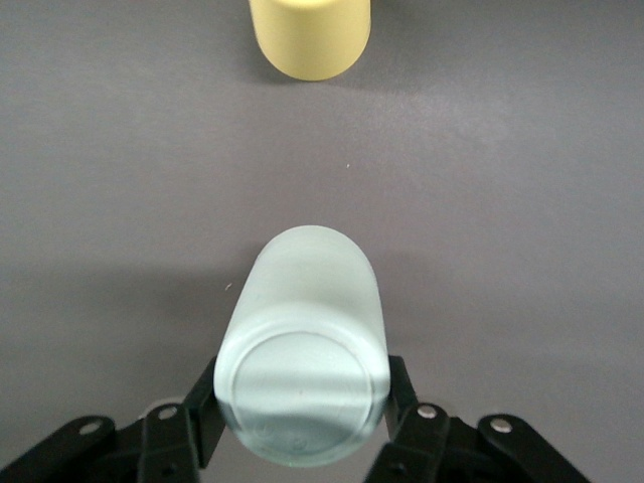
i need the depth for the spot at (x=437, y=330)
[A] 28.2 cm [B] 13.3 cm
[A]
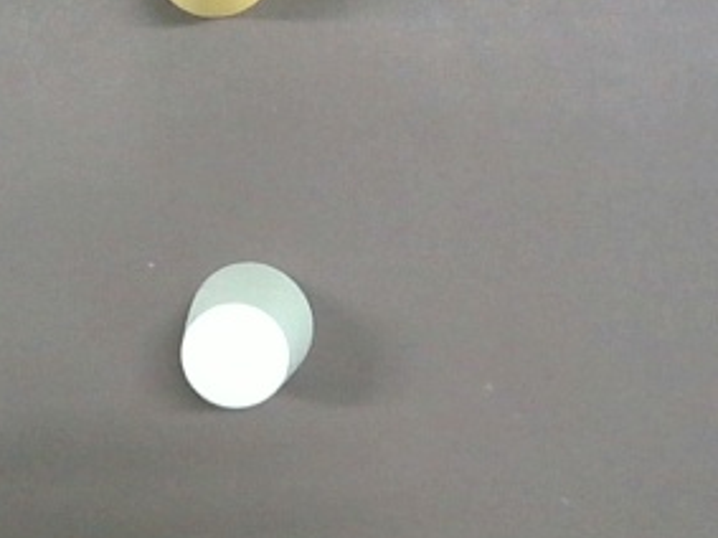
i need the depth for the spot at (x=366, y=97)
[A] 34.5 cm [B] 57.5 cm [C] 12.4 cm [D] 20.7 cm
[B]
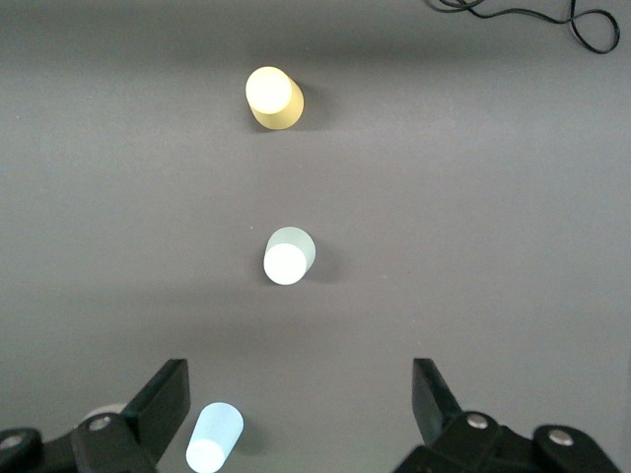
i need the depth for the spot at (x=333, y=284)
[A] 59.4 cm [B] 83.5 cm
[A]
